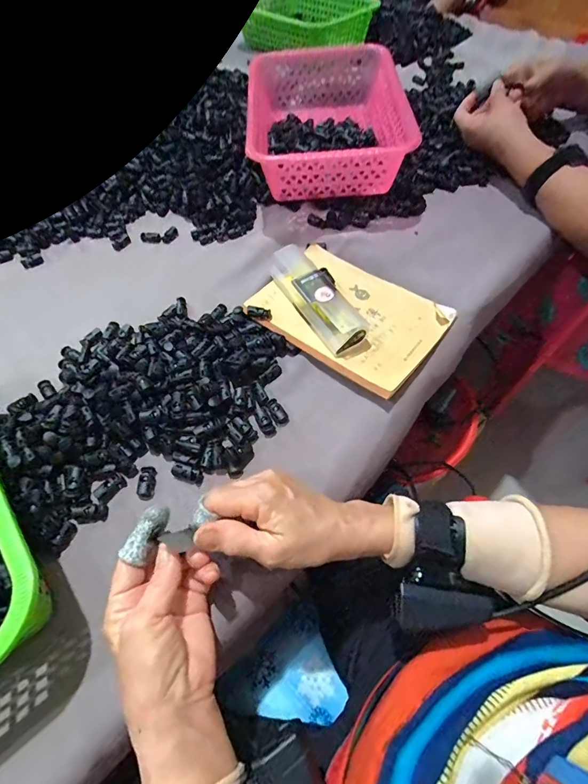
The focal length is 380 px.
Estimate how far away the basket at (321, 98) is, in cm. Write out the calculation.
Edges: (245, 137), (422, 137)
Actual span: about 25.9 cm
Apparent span = 422 - 245 = 177 px
Distance = focal length * actual span / apparent span = 380 * 25.9 / 177 = 55.6 cm
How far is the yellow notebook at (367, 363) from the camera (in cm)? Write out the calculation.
Edges: (272, 280), (418, 367)
Actual span: about 19.6 cm
Apparent span = sqrt((418 - 272)^2 + (367 - 280)^2) = 170 px
Distance = focal length * actual span / apparent span = 380 * 19.6 / 170 = 43.8 cm
